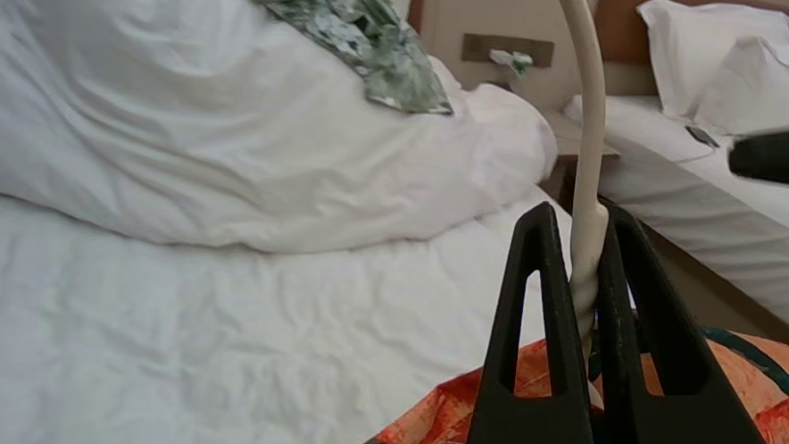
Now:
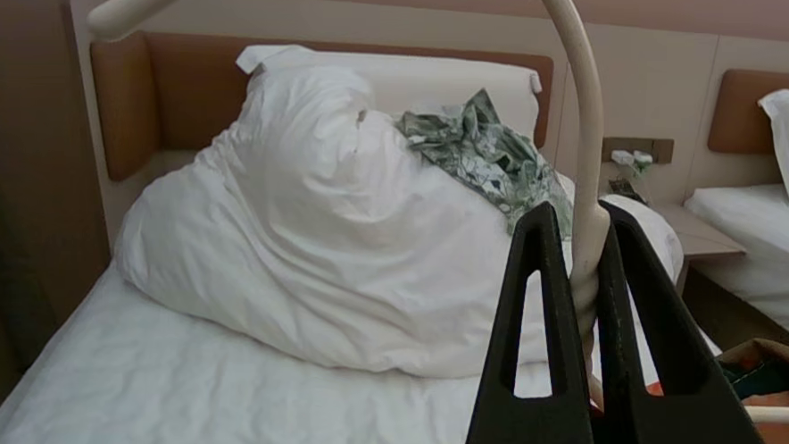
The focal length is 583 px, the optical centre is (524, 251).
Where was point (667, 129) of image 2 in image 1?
[547, 31]
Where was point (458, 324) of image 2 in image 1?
[311, 194]
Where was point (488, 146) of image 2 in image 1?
[345, 6]
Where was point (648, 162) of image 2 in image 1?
[527, 63]
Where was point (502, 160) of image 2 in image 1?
[360, 20]
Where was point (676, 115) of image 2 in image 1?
[557, 17]
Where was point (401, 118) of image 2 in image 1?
out of view
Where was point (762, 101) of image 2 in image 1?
[641, 8]
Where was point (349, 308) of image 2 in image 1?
[181, 176]
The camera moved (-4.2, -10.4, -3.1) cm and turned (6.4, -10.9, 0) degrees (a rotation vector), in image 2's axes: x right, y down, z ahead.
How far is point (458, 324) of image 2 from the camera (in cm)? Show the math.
Match in image 1: (311, 194)
Lens distortion: small
Without the rotation = (311, 194) rotated by (-6.4, 10.9, 0) degrees = (431, 261)
Parallax in y = 261 − 324 = -63 px
Pixels from centre = 261 − 251 = 10 px
Depth = (focal length × move down − pixels from centre × move ahead) / parallax = (583 × (-10.4) − 10 × (-3.1)) / (-63) = (-6063.2 − (-31)) / (-63) = -6032.2 / (-63) = 95.7 cm
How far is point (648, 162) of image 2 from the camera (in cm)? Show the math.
Match in image 1: (527, 63)
Lens distortion: small
Without the rotation = (527, 63) rotated by (-6.4, 10.9, 0) degrees = (638, 130)
Parallax in y = 130 − 162 = -32 px
Pixels from centre = 130 − 251 = -121 px
Depth = (focal length × move down − pixels from centre × move ahead) / parallax = (583 × (-10.4) − (-121) × (-3.1)) / (-32) = (-6063.2 − 375.1) / (-32) = -6438.3 / (-32) = 201.2 cm
